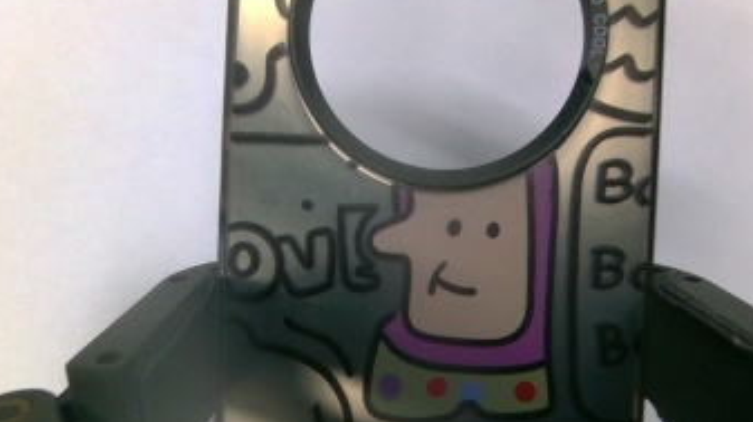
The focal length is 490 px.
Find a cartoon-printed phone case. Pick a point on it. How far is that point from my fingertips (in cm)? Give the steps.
Where the fingertips would meet: pixel (419, 284), depth ≈ 11.2 cm
Cartoon-printed phone case: pixel (445, 324), depth ≈ 7.5 cm
Forward = object depth - fingertip depth = 7.5 - 11.2 = -3.7 cm
Right of the fingertips ≈ 0.1 cm
Down from the fingertips ≈ 0.4 cm
Straight-line distance = sqrt(forward^2 + right^2 + down^2) = sqrt((-3.7)^2 + 0.1^2 + 0.4^2) = 3.7 cm
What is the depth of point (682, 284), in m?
0.079
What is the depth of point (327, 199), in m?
0.074
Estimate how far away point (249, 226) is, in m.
0.075
